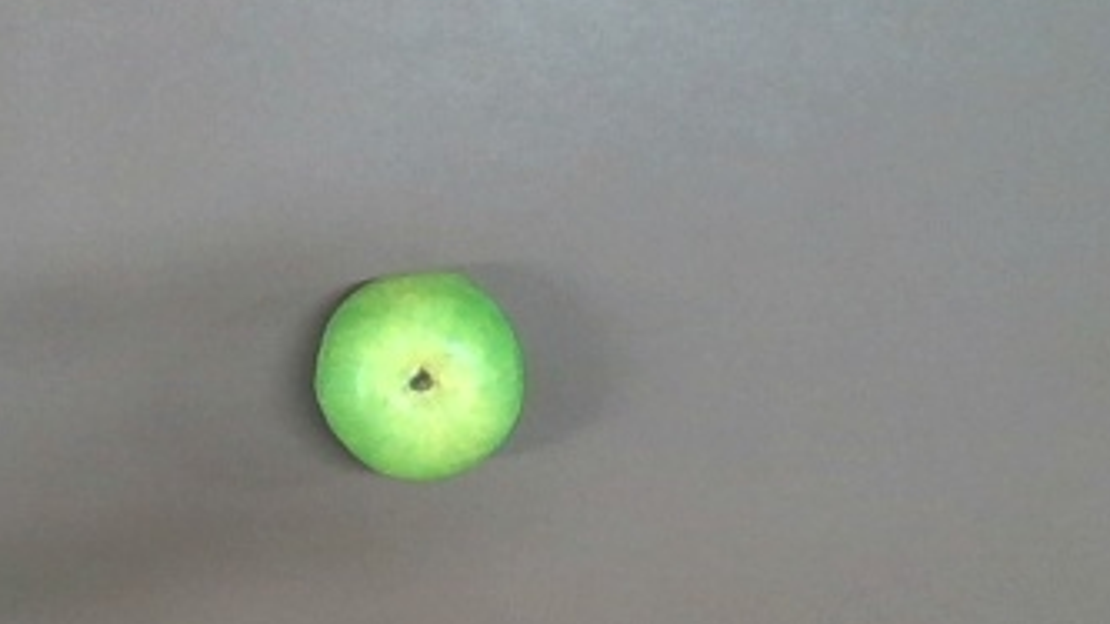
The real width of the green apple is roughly 76 mm.
